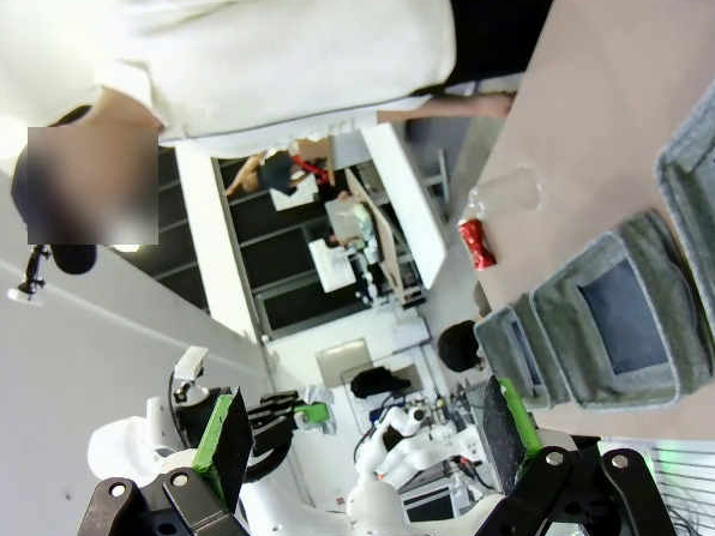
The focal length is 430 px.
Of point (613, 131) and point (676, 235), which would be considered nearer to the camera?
point (676, 235)

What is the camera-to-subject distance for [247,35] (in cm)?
53.7

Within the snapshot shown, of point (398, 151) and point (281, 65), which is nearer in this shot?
point (281, 65)

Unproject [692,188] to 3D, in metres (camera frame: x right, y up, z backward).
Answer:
(0.334, 0.081, -0.342)

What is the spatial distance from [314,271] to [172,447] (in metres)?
5.16

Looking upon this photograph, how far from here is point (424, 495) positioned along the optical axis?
2.70 metres

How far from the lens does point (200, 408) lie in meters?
0.49

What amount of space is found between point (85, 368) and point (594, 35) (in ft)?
8.15

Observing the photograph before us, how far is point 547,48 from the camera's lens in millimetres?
531

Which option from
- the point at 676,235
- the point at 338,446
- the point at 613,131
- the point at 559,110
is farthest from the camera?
the point at 338,446

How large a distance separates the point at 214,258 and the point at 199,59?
16.036ft

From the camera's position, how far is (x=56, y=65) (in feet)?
9.33

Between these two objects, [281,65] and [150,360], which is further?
[150,360]

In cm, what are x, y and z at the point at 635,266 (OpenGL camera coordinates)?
(30.4, 0.3, -41.6)

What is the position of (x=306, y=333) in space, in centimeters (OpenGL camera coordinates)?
(-65.2, -84.3, -557.7)

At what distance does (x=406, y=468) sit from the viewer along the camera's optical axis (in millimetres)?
2274

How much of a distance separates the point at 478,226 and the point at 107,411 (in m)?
2.13

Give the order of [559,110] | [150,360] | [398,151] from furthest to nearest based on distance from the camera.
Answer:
[150,360] > [398,151] > [559,110]

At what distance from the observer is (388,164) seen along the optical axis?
8.186ft

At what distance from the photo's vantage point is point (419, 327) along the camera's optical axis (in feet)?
18.73

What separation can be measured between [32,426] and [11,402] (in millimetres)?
153

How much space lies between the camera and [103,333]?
228.4 cm

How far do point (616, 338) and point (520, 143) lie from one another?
367 mm
